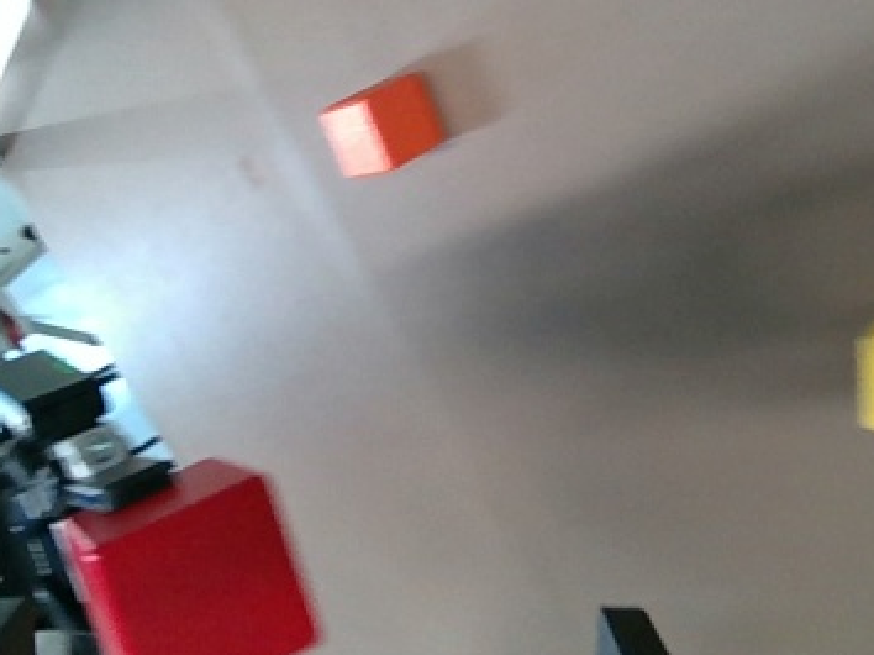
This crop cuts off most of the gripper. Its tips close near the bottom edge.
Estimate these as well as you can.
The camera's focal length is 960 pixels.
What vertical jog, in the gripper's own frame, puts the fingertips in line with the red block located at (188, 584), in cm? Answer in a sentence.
You'd move 5cm down.
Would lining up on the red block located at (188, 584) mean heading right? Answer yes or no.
no
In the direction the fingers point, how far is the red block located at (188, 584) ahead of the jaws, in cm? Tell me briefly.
12cm ahead.
